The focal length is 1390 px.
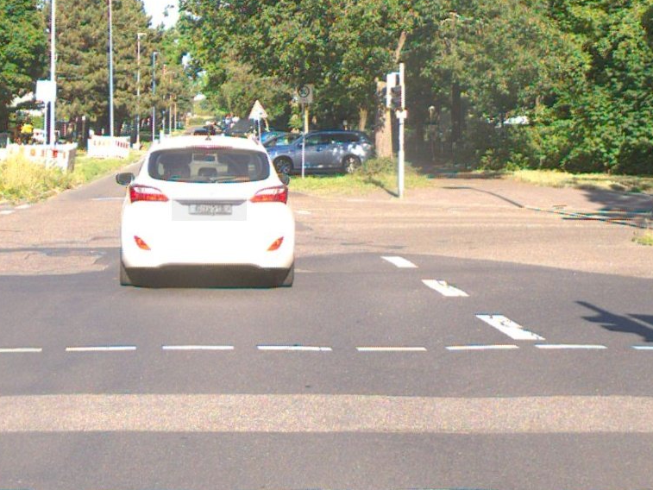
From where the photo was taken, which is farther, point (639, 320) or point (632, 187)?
point (632, 187)

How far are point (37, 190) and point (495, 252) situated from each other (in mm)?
19704

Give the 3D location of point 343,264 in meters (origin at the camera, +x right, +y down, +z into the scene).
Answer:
(0.21, 0.22, 16.99)

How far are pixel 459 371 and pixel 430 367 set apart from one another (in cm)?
29

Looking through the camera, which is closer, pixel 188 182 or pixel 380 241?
pixel 188 182

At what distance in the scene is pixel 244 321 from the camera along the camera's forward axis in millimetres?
11626

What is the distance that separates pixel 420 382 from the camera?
355 inches

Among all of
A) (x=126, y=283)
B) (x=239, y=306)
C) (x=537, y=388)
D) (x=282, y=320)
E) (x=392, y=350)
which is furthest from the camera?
(x=126, y=283)

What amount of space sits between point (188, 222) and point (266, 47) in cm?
2911

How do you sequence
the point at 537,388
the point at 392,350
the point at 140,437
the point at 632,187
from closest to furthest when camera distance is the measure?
1. the point at 140,437
2. the point at 537,388
3. the point at 392,350
4. the point at 632,187

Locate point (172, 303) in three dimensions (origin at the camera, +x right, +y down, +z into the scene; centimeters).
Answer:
(-144, 52, 1300)

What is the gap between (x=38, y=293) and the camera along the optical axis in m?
13.6

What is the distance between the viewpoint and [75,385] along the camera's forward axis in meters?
8.61

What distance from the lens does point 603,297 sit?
14007 millimetres

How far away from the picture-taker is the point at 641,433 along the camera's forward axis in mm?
7648

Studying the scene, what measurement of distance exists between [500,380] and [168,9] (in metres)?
35.2

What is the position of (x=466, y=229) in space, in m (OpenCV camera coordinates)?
(2.30, -0.25, 23.22)

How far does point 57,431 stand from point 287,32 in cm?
3395

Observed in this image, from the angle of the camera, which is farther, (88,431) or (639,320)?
(639,320)

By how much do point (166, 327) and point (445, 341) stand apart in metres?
2.26

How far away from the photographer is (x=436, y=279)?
1530 centimetres

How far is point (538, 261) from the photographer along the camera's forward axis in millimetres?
17677

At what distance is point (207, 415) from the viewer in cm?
779
